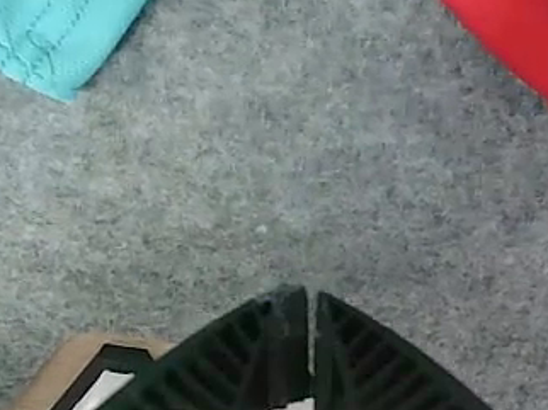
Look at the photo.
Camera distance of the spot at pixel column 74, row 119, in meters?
Close to 0.212 meters.
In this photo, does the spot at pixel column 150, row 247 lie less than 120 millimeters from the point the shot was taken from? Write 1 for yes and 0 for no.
0
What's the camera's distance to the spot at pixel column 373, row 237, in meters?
Depth: 0.217 meters.
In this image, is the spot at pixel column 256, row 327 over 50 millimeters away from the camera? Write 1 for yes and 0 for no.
1
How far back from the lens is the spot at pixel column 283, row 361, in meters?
0.124 meters, roughly.
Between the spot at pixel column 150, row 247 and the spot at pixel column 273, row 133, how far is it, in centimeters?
roughly 5.0 centimeters
